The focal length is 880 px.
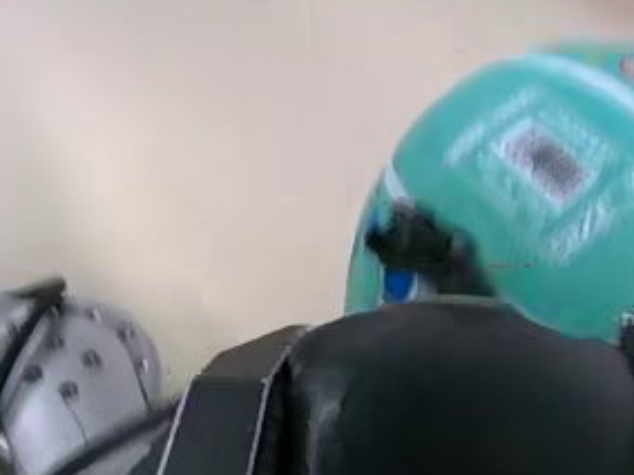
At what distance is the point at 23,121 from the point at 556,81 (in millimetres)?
367

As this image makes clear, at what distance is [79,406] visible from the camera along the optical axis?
25.8 cm

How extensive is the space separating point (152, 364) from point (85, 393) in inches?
0.93

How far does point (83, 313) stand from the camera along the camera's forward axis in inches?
11.02

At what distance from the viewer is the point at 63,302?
0.281 m

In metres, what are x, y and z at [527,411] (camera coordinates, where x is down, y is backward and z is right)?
(0.014, -0.070, 0.018)

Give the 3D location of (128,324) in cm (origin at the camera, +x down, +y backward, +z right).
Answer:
(2.8, -28.4, -6.0)

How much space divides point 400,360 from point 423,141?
22.6 centimetres

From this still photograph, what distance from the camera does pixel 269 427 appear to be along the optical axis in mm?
71

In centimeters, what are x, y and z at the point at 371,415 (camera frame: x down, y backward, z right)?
(1.5, -7.0, 0.5)

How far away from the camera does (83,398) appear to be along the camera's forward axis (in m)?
0.260

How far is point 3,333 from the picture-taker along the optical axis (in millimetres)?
277

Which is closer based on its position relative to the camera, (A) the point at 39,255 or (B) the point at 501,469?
(B) the point at 501,469

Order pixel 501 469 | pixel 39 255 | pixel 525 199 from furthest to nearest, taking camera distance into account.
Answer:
1. pixel 39 255
2. pixel 525 199
3. pixel 501 469

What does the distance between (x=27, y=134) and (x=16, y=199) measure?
0.226 ft

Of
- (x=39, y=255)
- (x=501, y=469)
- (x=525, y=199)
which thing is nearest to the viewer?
(x=501, y=469)

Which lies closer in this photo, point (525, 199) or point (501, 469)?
point (501, 469)

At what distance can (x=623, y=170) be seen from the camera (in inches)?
9.63

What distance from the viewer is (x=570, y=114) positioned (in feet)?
0.854

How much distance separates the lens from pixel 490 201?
0.845 feet

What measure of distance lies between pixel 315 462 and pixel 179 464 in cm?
1.1

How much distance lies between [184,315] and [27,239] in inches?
3.90
